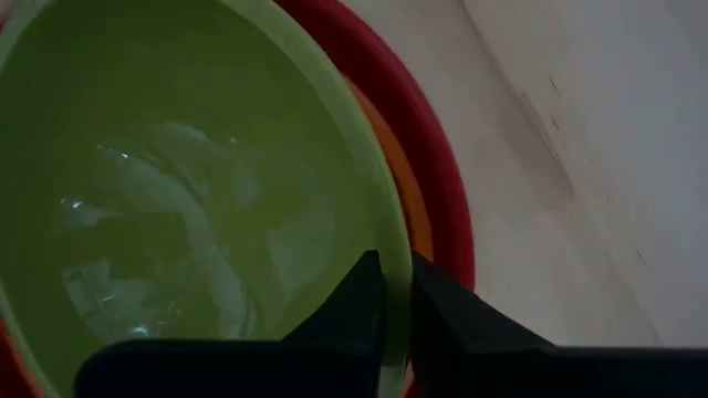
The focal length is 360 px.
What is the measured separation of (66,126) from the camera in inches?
5.24

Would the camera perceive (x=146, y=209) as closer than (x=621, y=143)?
Yes

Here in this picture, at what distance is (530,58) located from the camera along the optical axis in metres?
0.22

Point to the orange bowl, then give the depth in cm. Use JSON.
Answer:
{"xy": [417, 222], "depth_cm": 14.1}

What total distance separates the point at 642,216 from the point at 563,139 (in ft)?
0.22

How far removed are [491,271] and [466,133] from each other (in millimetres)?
93

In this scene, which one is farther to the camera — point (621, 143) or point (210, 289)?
point (621, 143)

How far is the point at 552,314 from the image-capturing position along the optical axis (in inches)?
9.18

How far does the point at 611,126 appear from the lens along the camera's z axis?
217 millimetres

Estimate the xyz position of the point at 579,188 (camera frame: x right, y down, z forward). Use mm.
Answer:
(141, -8, 224)

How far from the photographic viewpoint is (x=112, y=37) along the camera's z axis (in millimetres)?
122

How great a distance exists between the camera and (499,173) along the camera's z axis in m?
0.23

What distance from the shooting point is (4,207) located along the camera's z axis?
0.441 feet

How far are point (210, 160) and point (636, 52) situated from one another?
0.25 metres

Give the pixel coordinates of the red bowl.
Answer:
(443, 145)

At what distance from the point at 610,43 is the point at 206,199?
24.3cm

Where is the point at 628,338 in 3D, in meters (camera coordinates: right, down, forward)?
(0.174, 0.088, 0.225)

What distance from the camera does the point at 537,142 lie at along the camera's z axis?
0.743ft

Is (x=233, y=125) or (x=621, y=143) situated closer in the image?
(x=233, y=125)
